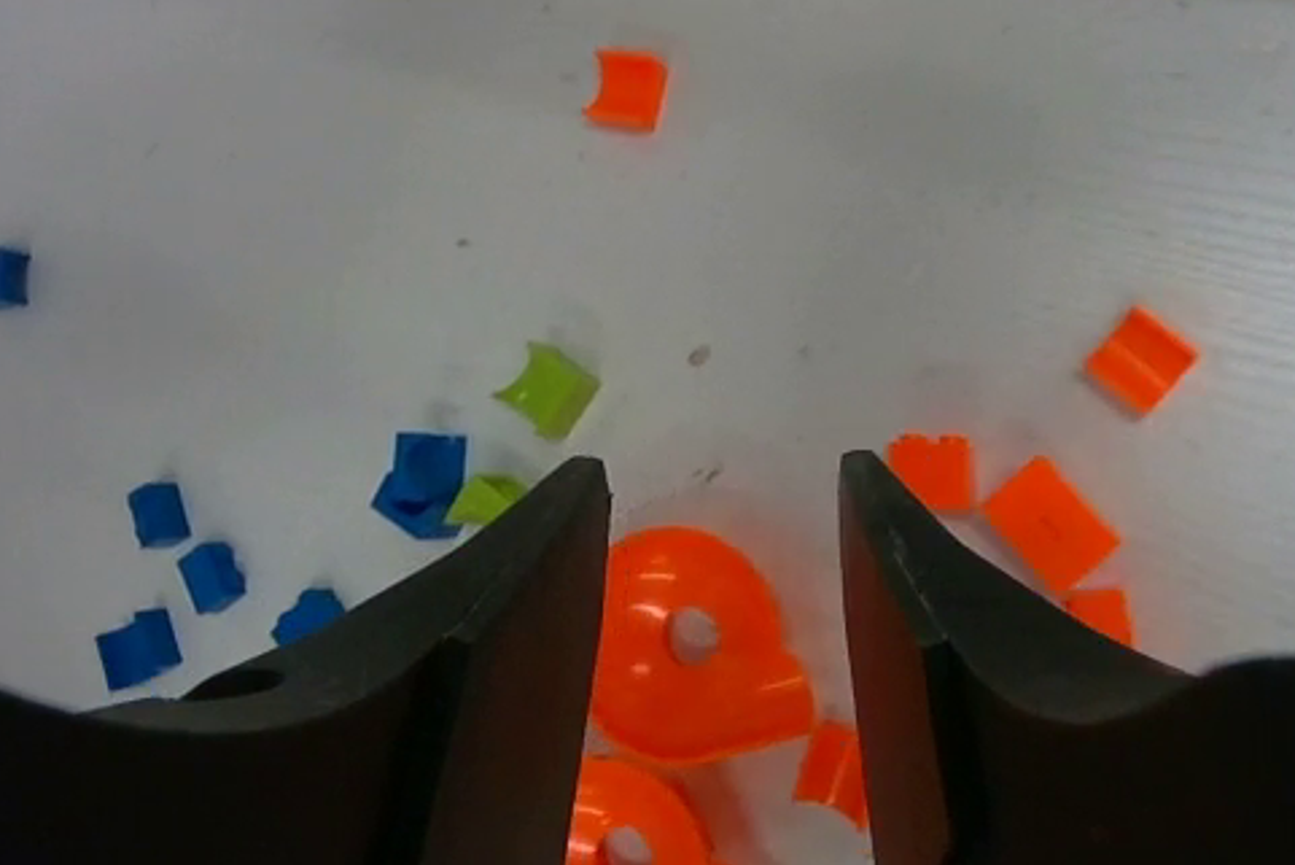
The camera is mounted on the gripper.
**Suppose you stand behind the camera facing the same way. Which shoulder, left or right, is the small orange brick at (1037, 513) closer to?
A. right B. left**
A.

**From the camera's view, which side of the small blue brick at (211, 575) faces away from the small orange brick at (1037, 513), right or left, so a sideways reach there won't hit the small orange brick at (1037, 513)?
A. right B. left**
B.

